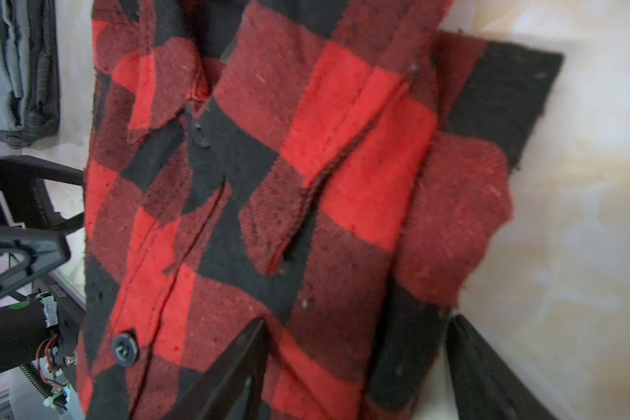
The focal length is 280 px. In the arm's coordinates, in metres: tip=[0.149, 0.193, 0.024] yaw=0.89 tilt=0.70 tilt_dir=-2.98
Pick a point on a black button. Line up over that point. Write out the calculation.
Black button: at (125, 346)
Going straight down, the gripper lands at: (352, 333)
Error right in the image ≈ -0.094 m
Error up in the image ≈ -0.019 m
Image right, in the arm's axes = (cos(yaw), sin(yaw)) = (cos(0.89), sin(0.89)) = (0.629, 0.777)
Image up, in the arm's axes = (-sin(yaw), cos(yaw)) = (-0.777, 0.629)
Move = error right × image right + error up × image up = -0.094 × (0.629, 0.777) + (-0.019) × (-0.777, 0.629) = (-0.044, -0.085) m
Target = tip + move = (0.149, 0.193) + (-0.044, -0.085) = (0.105, 0.108) m
Distance to move = √((-0.044)² + (-0.085)²) = 0.096 m
Already lined up (within 0.02 m)? 0.096 ≥ 0.02, so no
